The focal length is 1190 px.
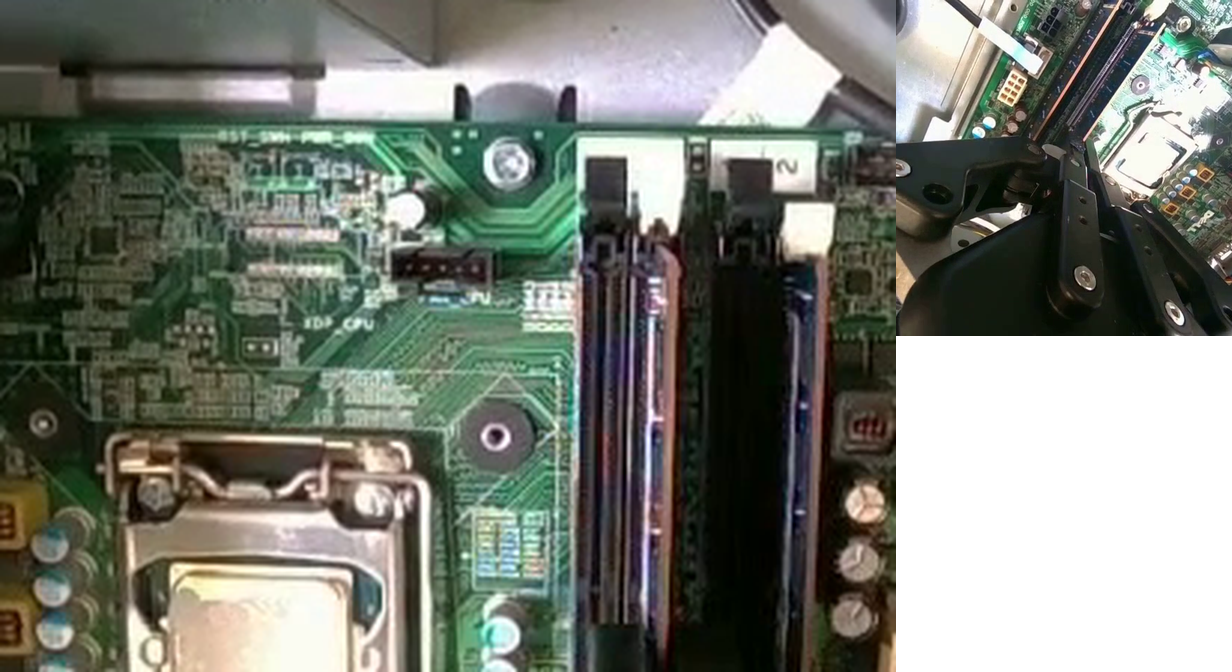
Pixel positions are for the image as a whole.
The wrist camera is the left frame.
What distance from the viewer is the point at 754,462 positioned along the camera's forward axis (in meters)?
0.170

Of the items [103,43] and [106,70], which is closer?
[103,43]

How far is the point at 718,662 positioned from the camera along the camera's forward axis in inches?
5.75

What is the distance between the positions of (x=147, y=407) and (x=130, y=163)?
40 millimetres

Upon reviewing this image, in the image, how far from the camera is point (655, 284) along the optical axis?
6.71 inches

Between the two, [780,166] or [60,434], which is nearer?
[780,166]

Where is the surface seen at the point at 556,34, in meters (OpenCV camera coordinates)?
(0.018, -0.049, 0.191)

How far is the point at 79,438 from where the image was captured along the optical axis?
201 millimetres

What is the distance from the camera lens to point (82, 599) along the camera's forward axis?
20.3 centimetres

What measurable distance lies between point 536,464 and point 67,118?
0.305ft

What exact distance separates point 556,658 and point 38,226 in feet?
0.361

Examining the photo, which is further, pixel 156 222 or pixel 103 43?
pixel 156 222

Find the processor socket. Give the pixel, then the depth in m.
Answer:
(255, 650), 0.197 m

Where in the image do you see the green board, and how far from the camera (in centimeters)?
[296, 296], 19.3 centimeters

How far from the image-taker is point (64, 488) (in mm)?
203

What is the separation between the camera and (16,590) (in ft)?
0.663

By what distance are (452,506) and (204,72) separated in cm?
8.1

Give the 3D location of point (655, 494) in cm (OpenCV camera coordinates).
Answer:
(3.1, 2.4, 17.3)

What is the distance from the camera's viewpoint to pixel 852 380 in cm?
18.0
